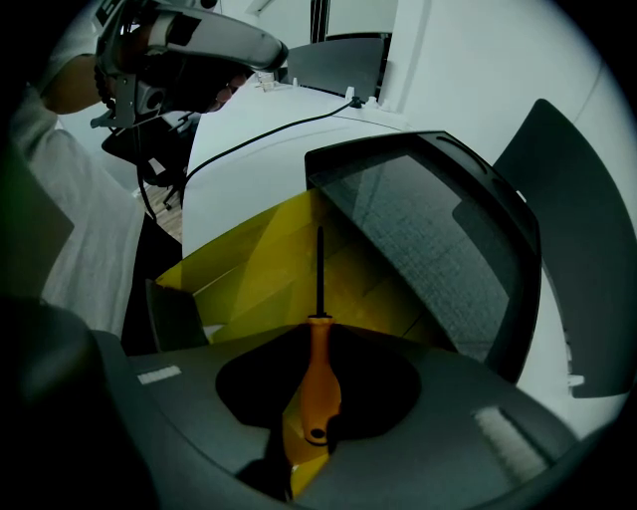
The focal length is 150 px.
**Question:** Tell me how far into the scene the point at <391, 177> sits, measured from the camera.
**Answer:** 11.5 cm

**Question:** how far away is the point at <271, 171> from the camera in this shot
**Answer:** 20.5 cm

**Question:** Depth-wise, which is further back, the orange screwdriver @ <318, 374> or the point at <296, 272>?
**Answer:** the point at <296, 272>

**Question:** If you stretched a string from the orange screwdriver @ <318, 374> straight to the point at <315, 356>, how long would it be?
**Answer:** 1.7 cm

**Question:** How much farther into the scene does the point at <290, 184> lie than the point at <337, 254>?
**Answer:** 4.8 cm

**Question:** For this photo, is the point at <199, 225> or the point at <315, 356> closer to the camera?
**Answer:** the point at <315, 356>

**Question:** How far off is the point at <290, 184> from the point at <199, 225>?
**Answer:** 13.1 cm

